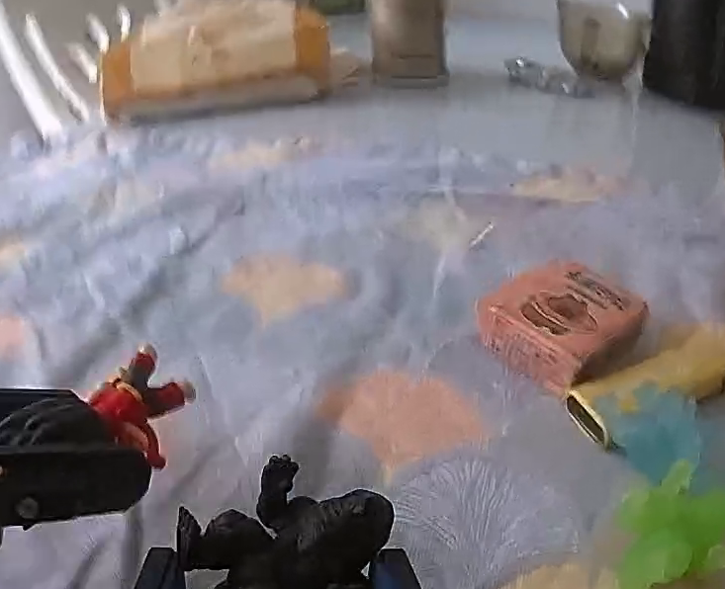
How far into the scene is the surface at (457, 175), counting from the camera, in cm? Answer in JSON.

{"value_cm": 35.4}

So how far is the surface at (685, 478) from the surface at (457, 175), in cm? Answer in JSON.

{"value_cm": 23.6}

Distance of the surface at (109, 229) from the lens, in cm? Answer in JSON.

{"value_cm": 31.1}

Which lies at the greater depth: the surface at (24, 430) or the surface at (582, 126)? Answer in JSON.

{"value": "surface at (582, 126)"}

i need the depth for the surface at (685, 478)
I need it in cm. Answer in JSON.

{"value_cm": 15.4}

Q: distance between the surface at (582, 126) and the surface at (372, 16), in cm? Answer in JSON.

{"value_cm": 20.8}

What distance separates the surface at (31, 537) from the surface at (109, 229), in cm? Answer in JSON.

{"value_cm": 19.5}

